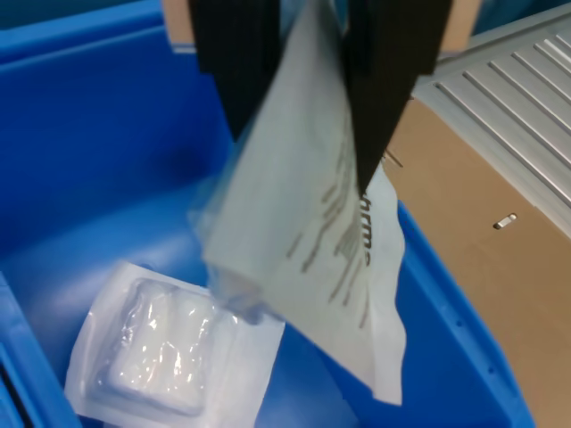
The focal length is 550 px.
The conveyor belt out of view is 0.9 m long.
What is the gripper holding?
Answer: A white packet with printed text
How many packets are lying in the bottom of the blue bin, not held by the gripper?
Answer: There is one packet lying in the bin.
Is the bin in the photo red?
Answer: No, the bin is blue.
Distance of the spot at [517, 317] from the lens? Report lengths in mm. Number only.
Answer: 377
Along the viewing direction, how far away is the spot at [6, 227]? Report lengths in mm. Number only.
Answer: 279
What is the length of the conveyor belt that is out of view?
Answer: 0.9 m
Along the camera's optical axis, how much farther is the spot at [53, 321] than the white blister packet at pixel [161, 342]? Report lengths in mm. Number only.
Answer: 45
